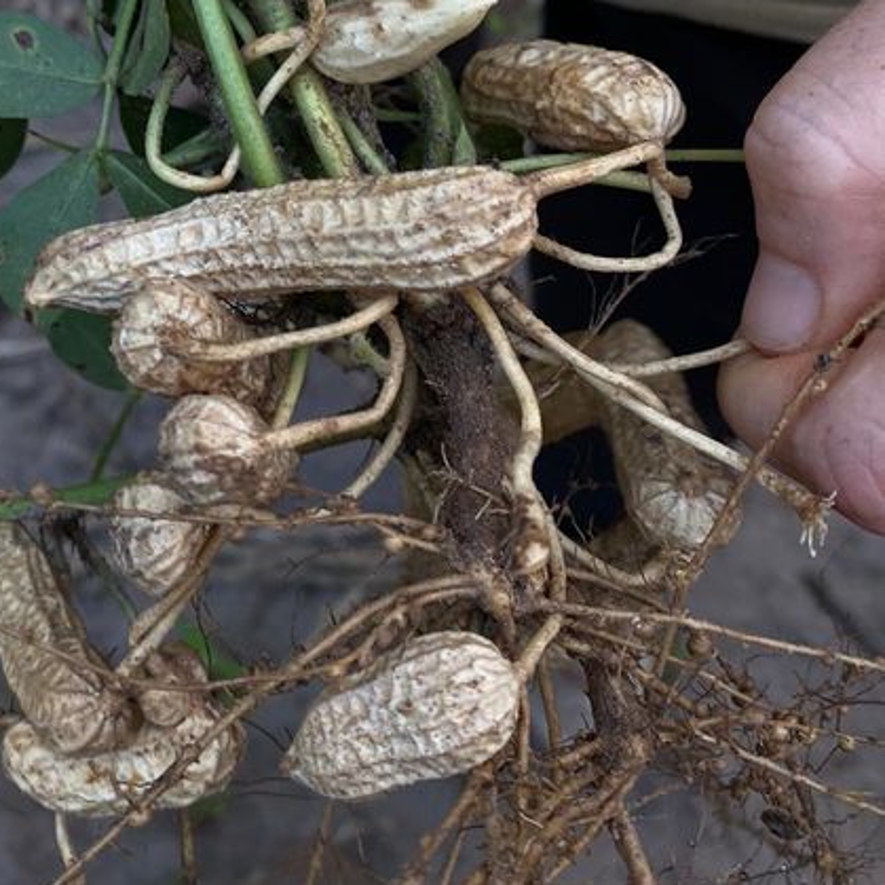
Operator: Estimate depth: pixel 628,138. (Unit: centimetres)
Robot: About 28.0 centimetres.
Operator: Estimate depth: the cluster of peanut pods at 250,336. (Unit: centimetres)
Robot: About 28.3 centimetres.
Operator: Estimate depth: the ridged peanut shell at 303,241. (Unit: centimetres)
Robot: About 26.9 centimetres.
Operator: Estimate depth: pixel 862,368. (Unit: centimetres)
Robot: About 29.2 centimetres.
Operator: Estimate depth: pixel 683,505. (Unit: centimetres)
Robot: About 29.3 centimetres.
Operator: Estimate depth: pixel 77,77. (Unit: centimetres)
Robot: About 31.3 centimetres.
